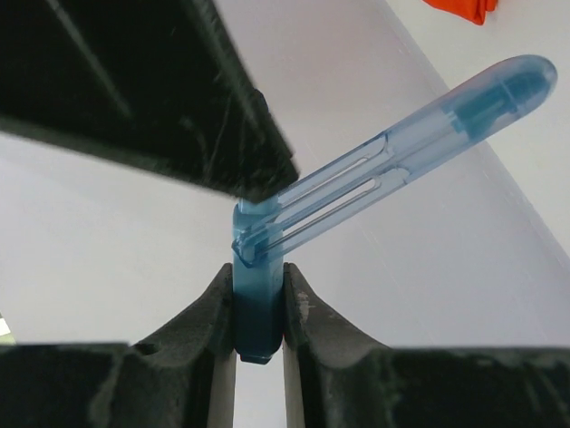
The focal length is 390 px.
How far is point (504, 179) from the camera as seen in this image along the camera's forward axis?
0.643 metres

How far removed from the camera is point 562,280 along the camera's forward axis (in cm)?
63.4

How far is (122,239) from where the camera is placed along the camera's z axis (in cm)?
71.7

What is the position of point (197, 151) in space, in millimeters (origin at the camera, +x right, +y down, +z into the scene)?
(-18, -13, 79)

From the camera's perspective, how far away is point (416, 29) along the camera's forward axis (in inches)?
24.10

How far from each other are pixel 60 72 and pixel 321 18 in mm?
708

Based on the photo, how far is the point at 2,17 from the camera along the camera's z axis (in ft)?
0.211

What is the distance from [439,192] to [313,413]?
0.656m

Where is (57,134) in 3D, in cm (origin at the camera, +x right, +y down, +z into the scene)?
(-4.3, -1.5, 7.1)

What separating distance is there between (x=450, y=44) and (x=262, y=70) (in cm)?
31.0

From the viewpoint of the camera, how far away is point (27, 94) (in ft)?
0.222

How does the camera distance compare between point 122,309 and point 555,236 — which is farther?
point 122,309

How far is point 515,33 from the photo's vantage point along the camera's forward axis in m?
0.424

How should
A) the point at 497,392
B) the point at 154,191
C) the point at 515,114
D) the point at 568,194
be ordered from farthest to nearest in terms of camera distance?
the point at 154,191 > the point at 568,194 > the point at 515,114 > the point at 497,392

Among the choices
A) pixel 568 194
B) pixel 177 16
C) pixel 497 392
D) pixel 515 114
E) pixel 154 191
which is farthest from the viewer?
pixel 154 191

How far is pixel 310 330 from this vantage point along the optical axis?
8.1 centimetres

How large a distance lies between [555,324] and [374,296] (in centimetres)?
28.1

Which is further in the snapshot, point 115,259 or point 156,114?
point 115,259

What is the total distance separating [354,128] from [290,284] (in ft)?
1.976

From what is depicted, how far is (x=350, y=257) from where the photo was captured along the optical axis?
67.3 centimetres

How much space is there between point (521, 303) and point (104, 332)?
724 mm

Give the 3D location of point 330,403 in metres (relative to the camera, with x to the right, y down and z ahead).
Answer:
(0.005, 0.023, 0.047)

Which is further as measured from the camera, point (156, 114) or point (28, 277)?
point (28, 277)
